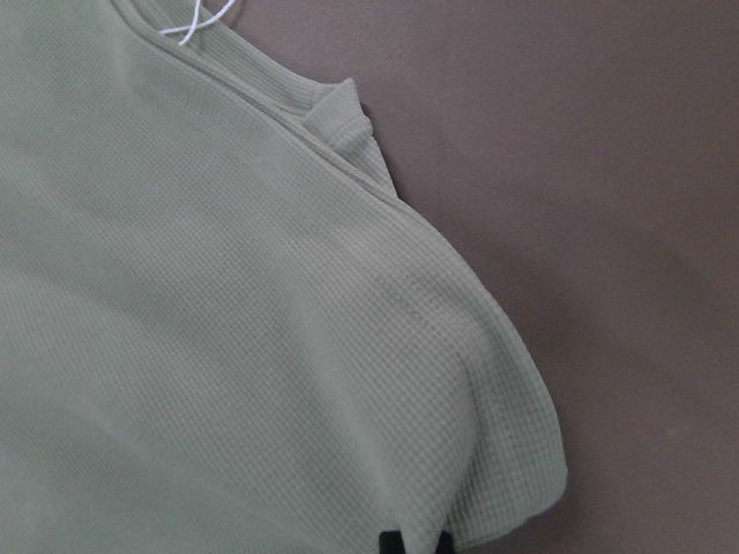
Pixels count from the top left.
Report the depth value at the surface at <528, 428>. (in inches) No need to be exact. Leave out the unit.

7

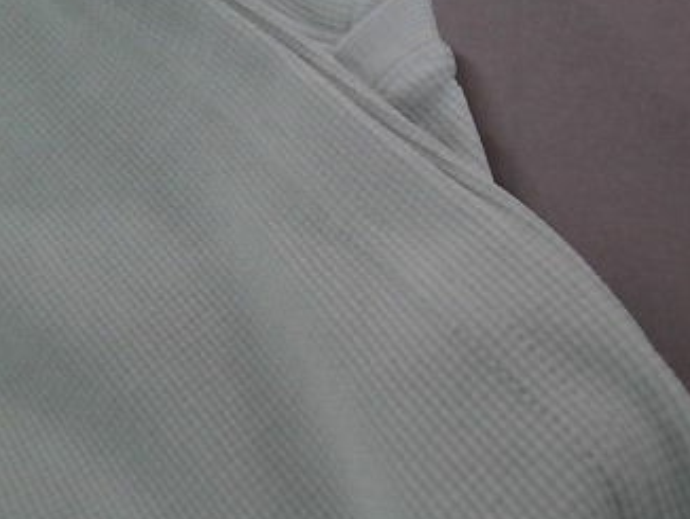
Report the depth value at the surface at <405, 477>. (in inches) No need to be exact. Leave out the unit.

7

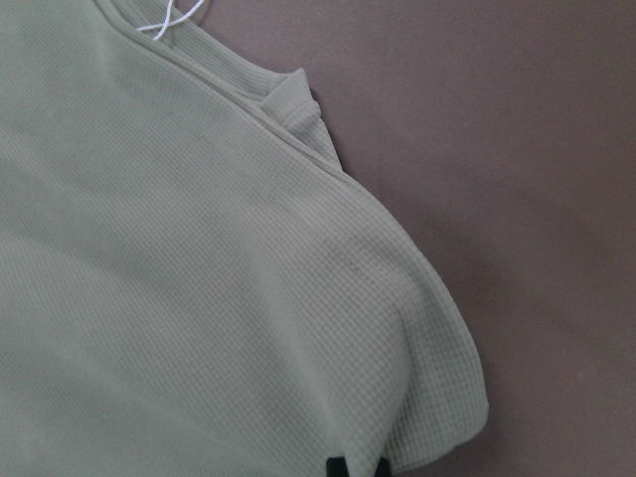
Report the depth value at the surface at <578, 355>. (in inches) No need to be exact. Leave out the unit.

8

